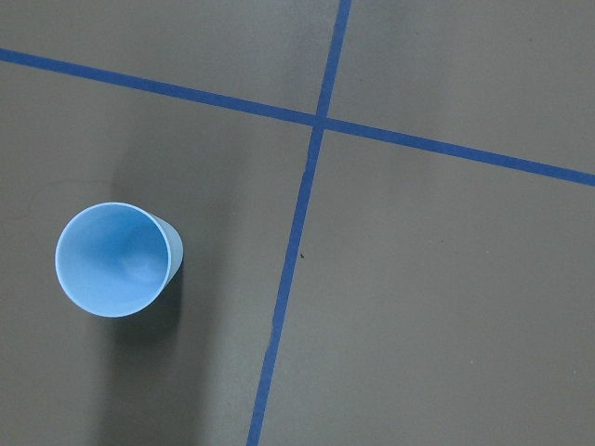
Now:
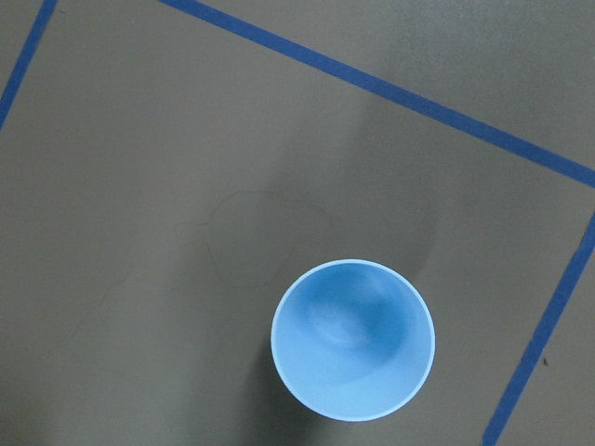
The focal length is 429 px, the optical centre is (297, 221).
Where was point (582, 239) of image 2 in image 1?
[305, 162]
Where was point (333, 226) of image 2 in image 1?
[126, 194]
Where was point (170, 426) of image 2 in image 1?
[36, 383]
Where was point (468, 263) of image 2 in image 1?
[231, 198]
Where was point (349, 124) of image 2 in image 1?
[119, 116]
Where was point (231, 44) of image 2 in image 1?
[13, 73]
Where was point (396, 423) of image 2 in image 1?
[209, 329]
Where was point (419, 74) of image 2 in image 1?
[162, 68]
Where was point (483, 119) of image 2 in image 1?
[216, 92]
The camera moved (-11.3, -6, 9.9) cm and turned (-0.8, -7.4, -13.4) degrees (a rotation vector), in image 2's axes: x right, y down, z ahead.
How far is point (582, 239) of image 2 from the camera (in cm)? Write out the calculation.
Match in image 1: (305, 162)
Lens distortion: small
With the camera's turn undone = (305, 162) rotated by (0.8, 7.4, 13.4) degrees = (375, 165)
Shift in x = 375 - 582 = -207 px
Pixels from centre = 375 - 297 = 78 px
Depth = (focal length × move right - pixels from centre × move ahead) / shift = (429 × (-11.3) - 78 × 9.9) / (-207) = (-4847.7 - 772.2) / (-207) = -5619.9 / (-207) = 27.1 cm
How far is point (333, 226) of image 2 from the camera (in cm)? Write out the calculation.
Match in image 1: (126, 194)
Lens distortion: small
With the camera's turn undone = (126, 194) rotated by (0.8, 7.4, 13.4) degrees = (198, 158)
Shift in x = 198 - 333 = -135 px
Pixels from centre = 198 - 297 = -99 px
Depth = (focal length × move right - pixels from centre × move ahead) / shift = (429 × (-11.3) - (-99) × 9.9) / (-135) = (-4847.7 - (-980.1)) / (-135) = -3867.6 / (-135) = 28.6 cm
